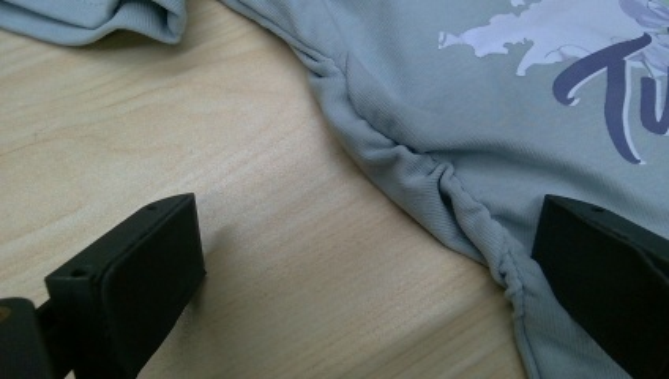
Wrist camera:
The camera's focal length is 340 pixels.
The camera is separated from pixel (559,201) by 8.1 centimetres.
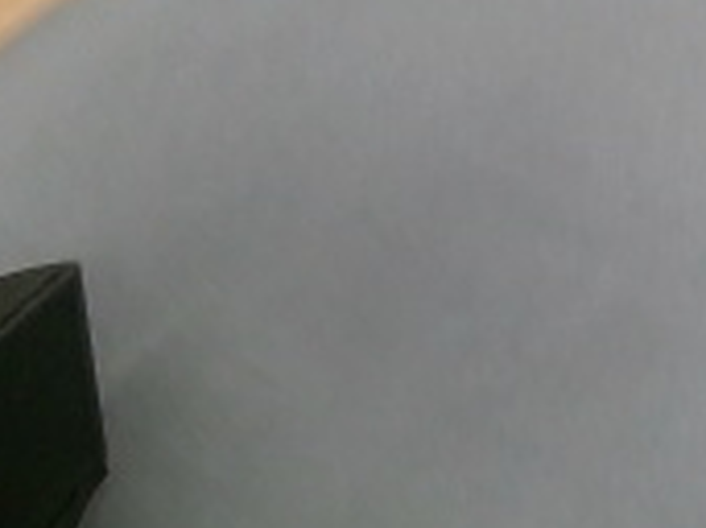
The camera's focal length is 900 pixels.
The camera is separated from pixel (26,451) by 8.1 centimetres.
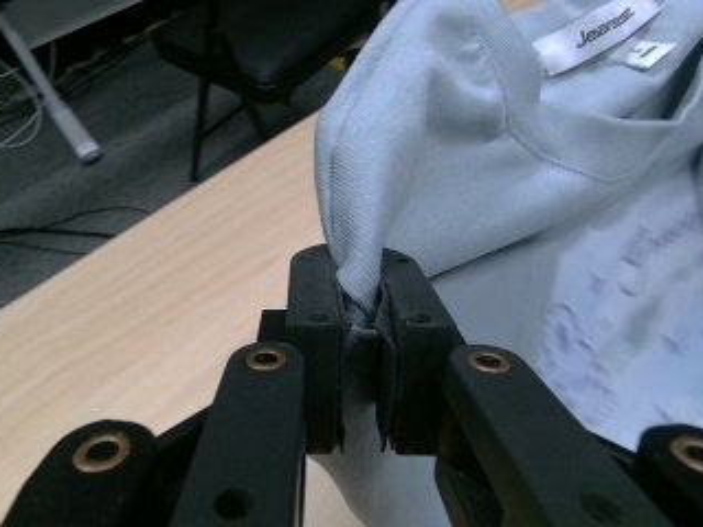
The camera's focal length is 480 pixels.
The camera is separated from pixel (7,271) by 136.0 centimetres.
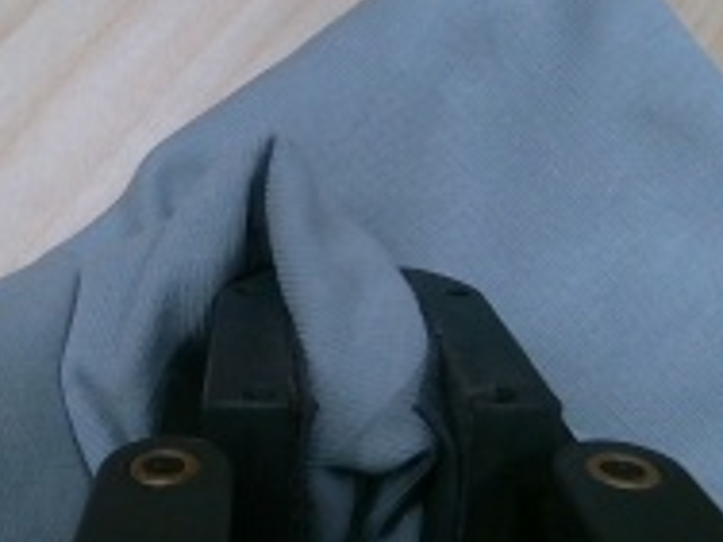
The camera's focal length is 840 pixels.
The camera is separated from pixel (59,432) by 9.8 centimetres.
